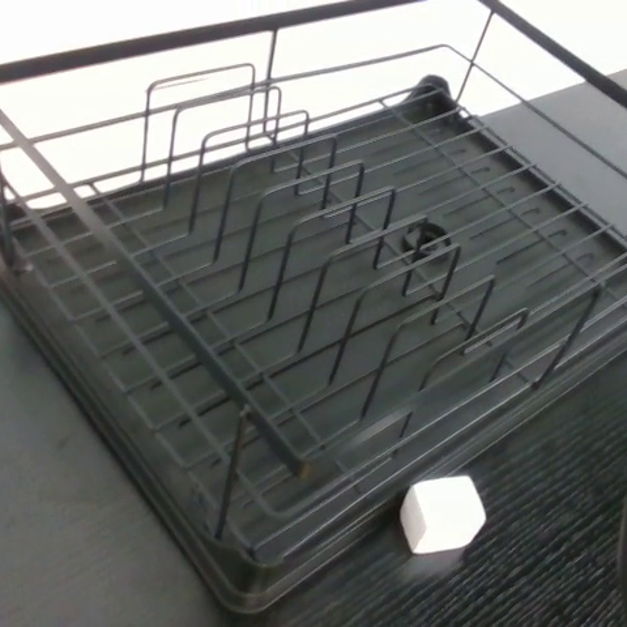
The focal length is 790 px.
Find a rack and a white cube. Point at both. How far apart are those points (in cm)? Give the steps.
Rack: at (298, 301), depth ~ 55.0 cm
White cube: at (442, 514), depth ~ 43.0 cm
Difference across the image ~ 15.1 cm
Depth difference = 55.0 - 43.0 = 12.0 cm
Distance = sqrt(difference across the image**2 + depth difference**2) = sqrt(15.1**2 + 12.0**2) = 19.3 cm
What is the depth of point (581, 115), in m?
0.86
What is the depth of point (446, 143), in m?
0.73
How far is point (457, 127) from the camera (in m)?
0.76
